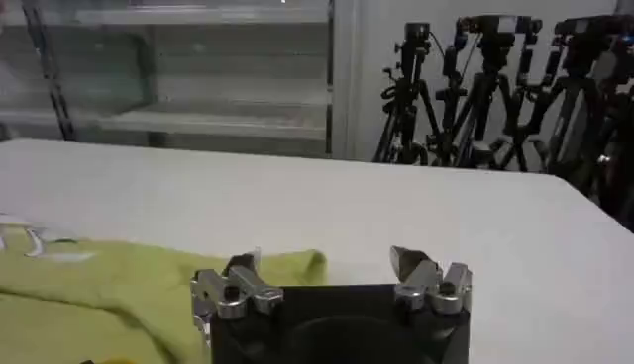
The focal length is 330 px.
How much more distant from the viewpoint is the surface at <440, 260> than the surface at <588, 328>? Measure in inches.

3.4

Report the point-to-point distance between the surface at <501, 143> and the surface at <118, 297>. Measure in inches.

51.8

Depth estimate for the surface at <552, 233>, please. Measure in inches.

16.5

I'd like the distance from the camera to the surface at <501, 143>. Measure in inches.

49.0

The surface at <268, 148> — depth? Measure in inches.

60.3

